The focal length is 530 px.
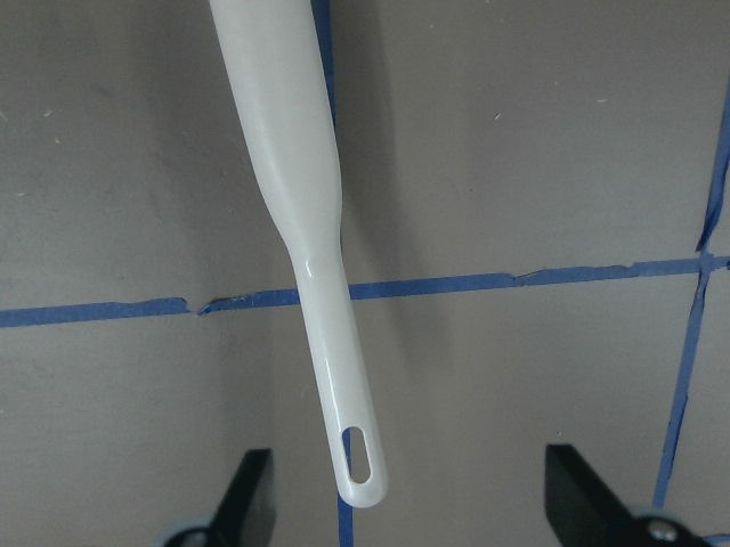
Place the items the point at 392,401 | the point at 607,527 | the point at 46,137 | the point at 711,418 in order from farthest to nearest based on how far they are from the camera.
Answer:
1. the point at 711,418
2. the point at 392,401
3. the point at 46,137
4. the point at 607,527

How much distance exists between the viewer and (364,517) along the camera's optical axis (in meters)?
0.37

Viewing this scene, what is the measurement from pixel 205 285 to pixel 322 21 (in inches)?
5.95

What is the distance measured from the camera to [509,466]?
36.9 centimetres

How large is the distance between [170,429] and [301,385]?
84mm

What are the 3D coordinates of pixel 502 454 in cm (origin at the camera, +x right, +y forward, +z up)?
(9.4, 36.4, -12.3)

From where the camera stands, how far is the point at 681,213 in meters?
0.32

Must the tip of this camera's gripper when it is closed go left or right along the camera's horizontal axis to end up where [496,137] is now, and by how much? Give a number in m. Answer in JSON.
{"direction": "right", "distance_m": 0.059}

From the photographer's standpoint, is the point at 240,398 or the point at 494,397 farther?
the point at 494,397

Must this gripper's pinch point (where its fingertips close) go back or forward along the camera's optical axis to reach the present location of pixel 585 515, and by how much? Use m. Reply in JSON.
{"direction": "back", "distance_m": 0.040}

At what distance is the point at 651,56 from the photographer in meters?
0.29

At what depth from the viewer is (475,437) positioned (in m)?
0.36

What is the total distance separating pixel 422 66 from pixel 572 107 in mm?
87

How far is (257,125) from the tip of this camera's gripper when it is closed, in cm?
14.7

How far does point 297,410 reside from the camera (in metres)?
0.33

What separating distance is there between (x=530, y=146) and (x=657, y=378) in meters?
0.19

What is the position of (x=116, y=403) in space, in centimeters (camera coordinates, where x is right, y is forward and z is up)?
(-14.7, 31.2, -7.6)

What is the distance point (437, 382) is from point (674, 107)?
0.21 metres

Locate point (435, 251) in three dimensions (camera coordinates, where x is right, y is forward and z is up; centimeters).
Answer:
(4.0, 30.7, 1.4)

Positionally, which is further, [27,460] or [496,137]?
[27,460]

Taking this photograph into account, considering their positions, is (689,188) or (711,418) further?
(711,418)

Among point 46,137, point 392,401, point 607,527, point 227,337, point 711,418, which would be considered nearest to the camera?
point 607,527

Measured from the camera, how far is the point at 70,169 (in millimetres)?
266

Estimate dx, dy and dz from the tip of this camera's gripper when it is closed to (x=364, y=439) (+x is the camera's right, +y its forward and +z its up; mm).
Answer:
(-13, 104, -24)

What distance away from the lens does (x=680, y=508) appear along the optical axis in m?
0.41

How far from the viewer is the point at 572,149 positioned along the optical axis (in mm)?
298

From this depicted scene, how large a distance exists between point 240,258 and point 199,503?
0.559 ft
